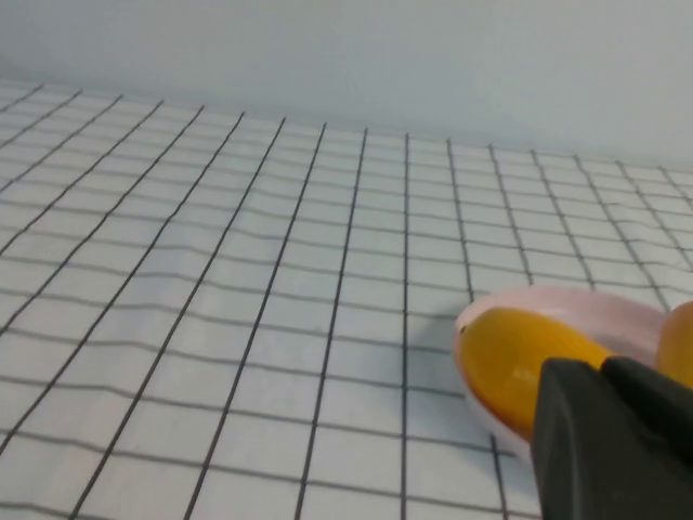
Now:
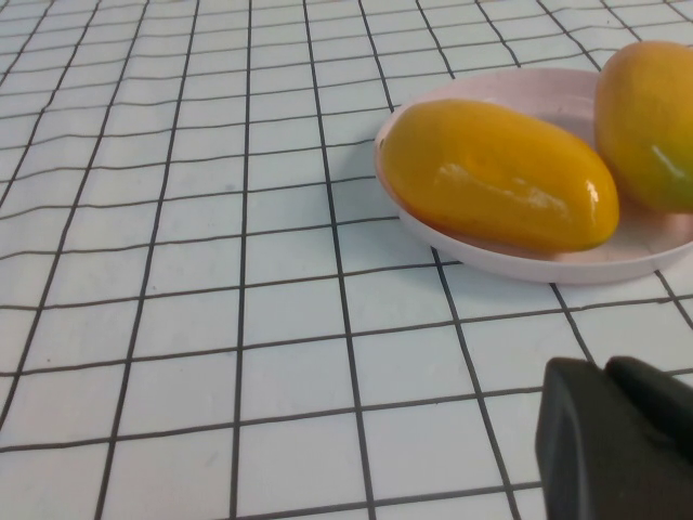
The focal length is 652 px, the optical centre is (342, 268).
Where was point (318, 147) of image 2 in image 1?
[401, 312]
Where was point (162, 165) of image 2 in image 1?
[262, 293]
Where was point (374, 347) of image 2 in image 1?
[425, 515]
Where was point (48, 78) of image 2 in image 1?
[176, 191]
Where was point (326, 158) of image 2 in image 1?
[406, 324]
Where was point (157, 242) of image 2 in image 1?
[247, 362]
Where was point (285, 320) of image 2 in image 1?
[348, 467]
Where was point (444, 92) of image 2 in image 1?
[521, 295]
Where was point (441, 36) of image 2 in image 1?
[523, 237]
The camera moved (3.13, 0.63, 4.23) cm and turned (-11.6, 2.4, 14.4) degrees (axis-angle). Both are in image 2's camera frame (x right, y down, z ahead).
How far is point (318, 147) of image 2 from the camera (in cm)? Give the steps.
In image 1: (401, 312)
Lens distortion: small
Without the rotation = (401, 312) rotated by (11.6, -2.4, -14.4) degrees = (367, 168)
Shift in x = 367 − 318 = 49 px
Pixels from centre = 367 − 342 = 25 px
Depth = (focal length × move right − pixels from centre × move ahead) ÷ shift = (652 × 3.13 − 25 × 4.23) ÷ 49 = (2040.76 − 105.75) ÷ 49 = 1935.01 ÷ 49 = 39.5 cm
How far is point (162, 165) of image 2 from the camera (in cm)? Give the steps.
In image 1: (262, 293)
Lens distortion: small
Without the rotation = (262, 293) rotated by (11.6, -2.4, -14.4) degrees = (226, 184)
Shift in x = 226 − 162 = 64 px
Pixels from centre = 226 − 342 = -116 px
Depth = (focal length × move right − pixels from centre × move ahead) ÷ shift = (652 × 3.13 − (-116) × 4.23) ÷ 64 = (2040.76 − (-490.68)) ÷ 64 = 2531.44 ÷ 64 = 39.6 cm
